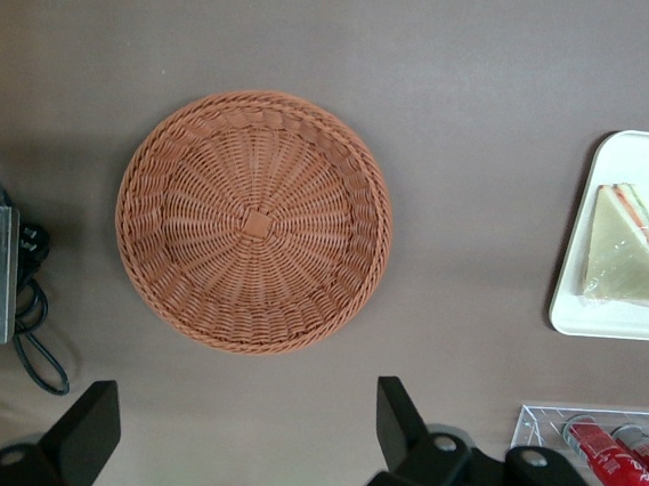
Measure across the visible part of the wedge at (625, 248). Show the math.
Actual size ≈ 13.9 cm
Endpoints: (625, 184), (625, 301)
Apparent size = 301 − 184 = 117 px
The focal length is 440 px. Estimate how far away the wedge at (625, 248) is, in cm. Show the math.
Distance = focal length × actual size ÷ apparent size = 440 × 13.9 ÷ 117 = 52.3 cm
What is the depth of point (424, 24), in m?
0.469
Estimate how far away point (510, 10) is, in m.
0.469
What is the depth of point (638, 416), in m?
0.638
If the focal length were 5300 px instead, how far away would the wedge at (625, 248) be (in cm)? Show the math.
Distance = focal length × actual size ÷ apparent size = 5300 × 13.9 ÷ 117 = 629.7 cm
